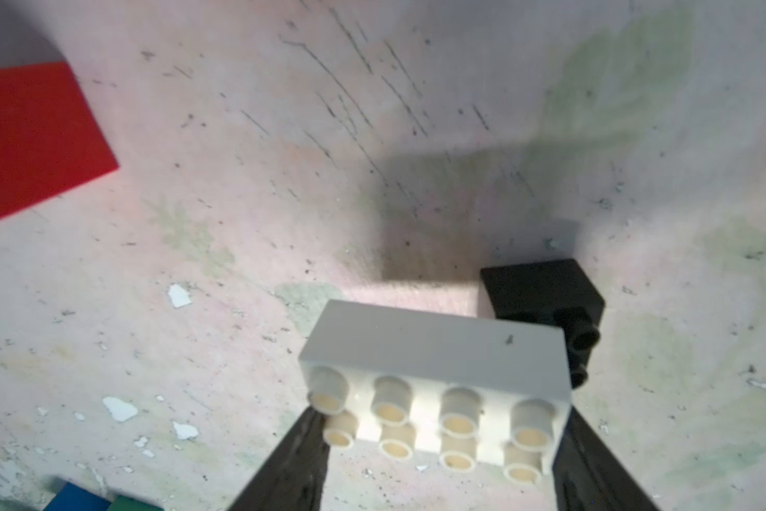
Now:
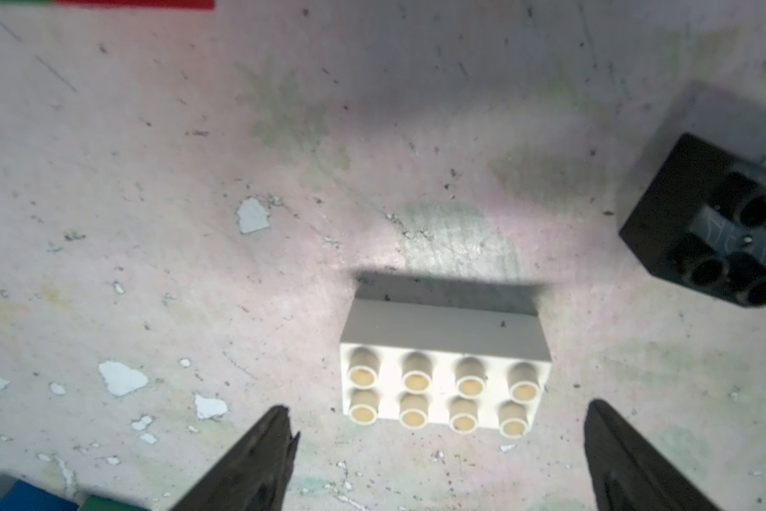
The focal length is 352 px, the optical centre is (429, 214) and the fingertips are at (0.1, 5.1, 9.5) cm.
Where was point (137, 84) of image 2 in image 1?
[84, 215]
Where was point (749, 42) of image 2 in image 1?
[499, 160]
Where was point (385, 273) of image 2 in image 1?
[282, 333]
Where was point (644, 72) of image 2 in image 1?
[426, 186]
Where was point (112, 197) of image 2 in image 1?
[85, 286]
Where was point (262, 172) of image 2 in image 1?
[177, 267]
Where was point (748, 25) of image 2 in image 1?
[493, 149]
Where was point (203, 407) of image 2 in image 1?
[181, 431]
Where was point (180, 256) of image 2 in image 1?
[138, 324]
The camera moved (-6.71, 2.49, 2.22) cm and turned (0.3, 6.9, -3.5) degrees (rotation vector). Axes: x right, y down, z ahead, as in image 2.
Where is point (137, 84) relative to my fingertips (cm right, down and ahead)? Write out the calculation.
In image 1: (84, 215)
Lens distortion: small
Without the rotation = (84, 215) rotated by (-0.3, -6.9, 3.5) degrees = (-10, 192)
Shift in x = -10 − 137 = -147 px
Pixels from centre = -10 − 429 = -439 px
Depth = (focal length × move right − pixels from centre × move ahead) ÷ shift = (352 × (-6.71) − (-439) × 2.22) ÷ (-147) = (-2361.92 − (-974.58)) ÷ (-147) = -1387.34 ÷ (-147) = 9.4 cm
Right of the camera ≈ -7.8 cm
Down from the camera ≈ -3.3 cm
Offset = (right, down, depth) − fingertips = (-7.8, -3.3, 9.4) − (0.1, 5.1, 9.5) = (-7.9, -8.4, -0.1) cm
Between the fingers? no
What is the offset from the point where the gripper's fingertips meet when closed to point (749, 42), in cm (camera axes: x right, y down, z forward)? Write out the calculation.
In image 1: (499, 160)
Lens distortion: small
Without the rotation = (499, 160) rotated by (-0.3, -6.9, 3.5) degrees = (459, 166)
Shift in x = 459 − 749 = -290 px
Pixels from centre = 459 − 429 = 30 px
Depth = (focal length × move right − pixels from centre × move ahead) ÷ shift = (352 × (-6.71) − 30 × 2.22) ÷ (-290) = (-2361.92 − 66.6) ÷ (-290) = -2428.52 ÷ (-290) = 8.4 cm
Right of the camera ≈ 7.6 cm
Down from the camera ≈ -3.9 cm
Offset = (right, down, depth) − fingertips = (7.6, -3.9, 8.4) − (0.1, 5.1, 9.5) = (7.5, -9.0, -1.1) cm
Between the fingers? no
